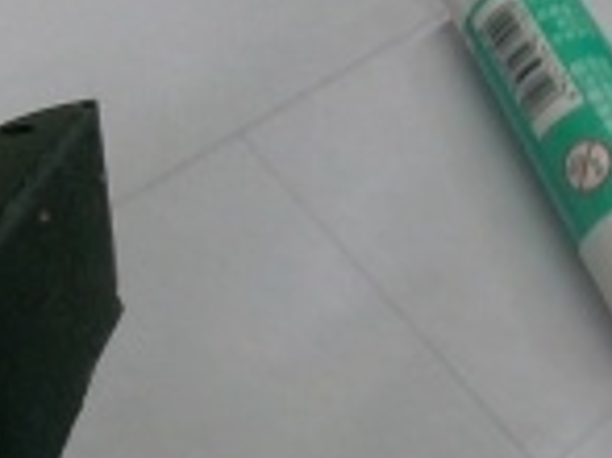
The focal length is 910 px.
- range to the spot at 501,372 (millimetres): 166
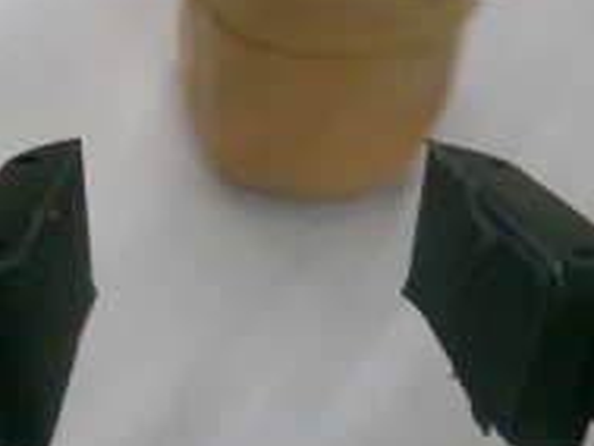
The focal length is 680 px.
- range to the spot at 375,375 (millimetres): 177
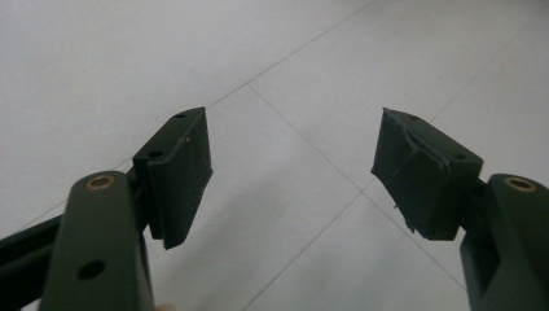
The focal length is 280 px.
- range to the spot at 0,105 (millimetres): 154
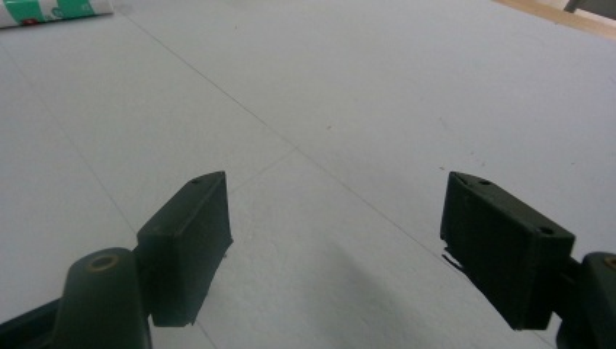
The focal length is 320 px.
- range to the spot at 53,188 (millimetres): 160
